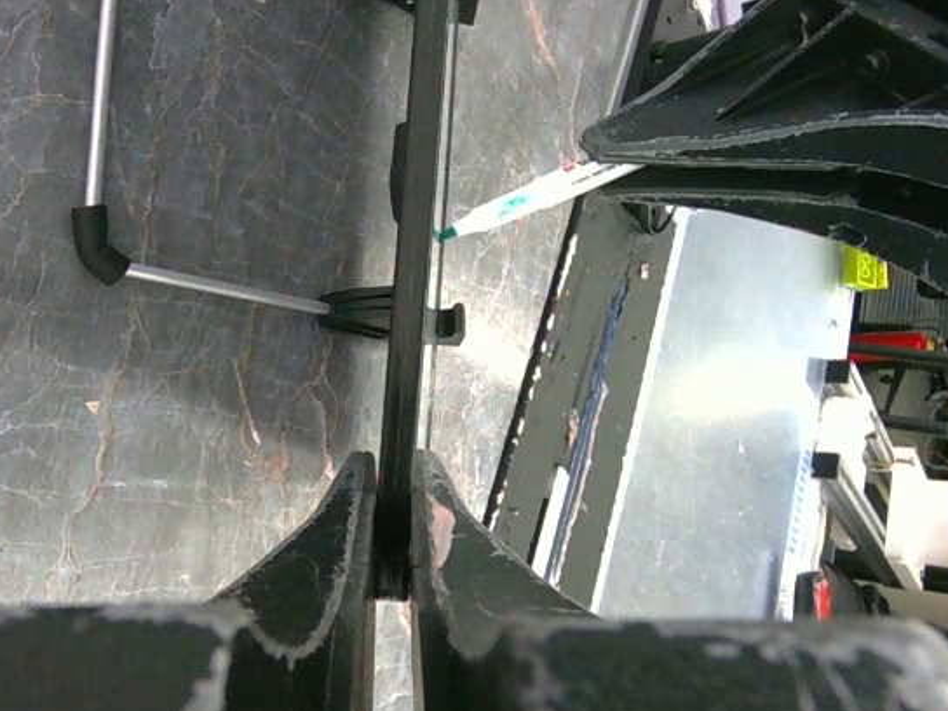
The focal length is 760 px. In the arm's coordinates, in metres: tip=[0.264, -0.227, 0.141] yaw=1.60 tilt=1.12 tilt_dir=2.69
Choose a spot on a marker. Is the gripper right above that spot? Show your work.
Marker: pixel (577, 176)
Where the gripper would land: (108, 447)
Gap right in the picture ~ 0.106 m
Gap up in the picture ~ 0.087 m
Picture right, in the arm's axes = (cos(yaw), sin(yaw)) = (cos(1.60), sin(1.60)) = (-0.029, 1.000)
Picture up, in the arm's axes = (-sin(yaw), cos(yaw)) = (-1.000, -0.029)
Move = gap right * picture right + gap up * picture up = 0.106 * (-0.029, 1.000) + 0.087 * (-1.000, -0.029) = (-0.090, 0.103) m
Target = tip + move = (0.264, -0.227) + (-0.090, 0.103) = (0.174, -0.124) m
Length of the move = sqrt((-0.090)**2 + 0.103**2) = 0.137 m
Lined up (within 0.02 m)? 0.137 >= 0.02, so no
